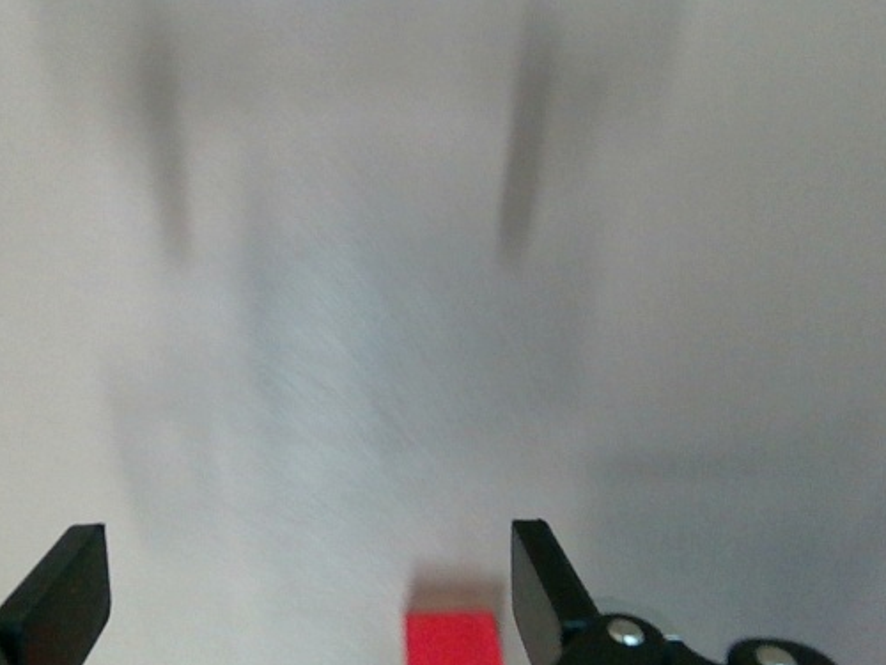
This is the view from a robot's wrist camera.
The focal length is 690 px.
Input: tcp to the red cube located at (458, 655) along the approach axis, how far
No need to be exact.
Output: around 4 in
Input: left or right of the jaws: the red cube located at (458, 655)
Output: right
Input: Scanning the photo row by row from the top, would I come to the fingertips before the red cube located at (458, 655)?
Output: yes
